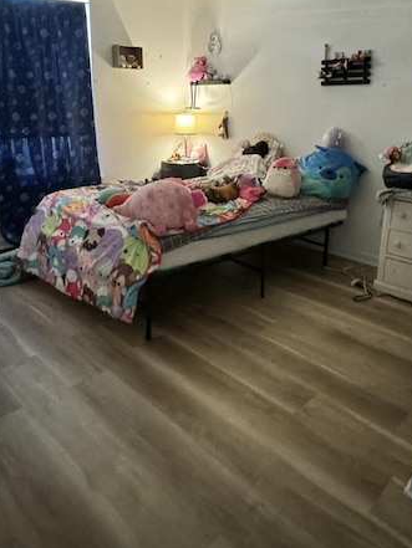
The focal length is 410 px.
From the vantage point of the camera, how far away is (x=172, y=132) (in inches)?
175

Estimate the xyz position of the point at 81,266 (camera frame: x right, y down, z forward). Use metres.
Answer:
(-0.70, -0.07, 2.39)

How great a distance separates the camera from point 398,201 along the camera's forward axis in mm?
2644

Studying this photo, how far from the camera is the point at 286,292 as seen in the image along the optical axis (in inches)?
113

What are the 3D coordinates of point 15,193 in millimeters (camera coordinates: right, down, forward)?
(-1604, -721, 3524)

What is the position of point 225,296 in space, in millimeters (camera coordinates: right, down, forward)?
(145, 124, 2824)

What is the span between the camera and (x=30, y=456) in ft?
5.37

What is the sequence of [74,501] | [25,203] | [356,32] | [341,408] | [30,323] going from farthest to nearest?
[25,203] > [356,32] > [30,323] > [341,408] > [74,501]

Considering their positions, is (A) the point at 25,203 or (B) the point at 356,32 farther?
(A) the point at 25,203

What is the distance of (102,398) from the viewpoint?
1911 millimetres

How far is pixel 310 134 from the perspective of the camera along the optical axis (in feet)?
11.4

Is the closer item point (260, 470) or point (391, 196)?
point (260, 470)

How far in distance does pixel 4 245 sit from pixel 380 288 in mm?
3084

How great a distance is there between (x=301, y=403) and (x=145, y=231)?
1118 millimetres

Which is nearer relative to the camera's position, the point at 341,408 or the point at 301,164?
the point at 341,408

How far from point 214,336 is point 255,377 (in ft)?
1.34

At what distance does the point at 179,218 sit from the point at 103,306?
0.63 metres

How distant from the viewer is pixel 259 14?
3.51 m

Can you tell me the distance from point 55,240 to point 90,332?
0.62 meters

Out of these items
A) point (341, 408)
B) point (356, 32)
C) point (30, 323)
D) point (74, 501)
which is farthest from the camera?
point (356, 32)

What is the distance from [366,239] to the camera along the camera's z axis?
3355 mm

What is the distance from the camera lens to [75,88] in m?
3.60

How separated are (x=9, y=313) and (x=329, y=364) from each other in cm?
188
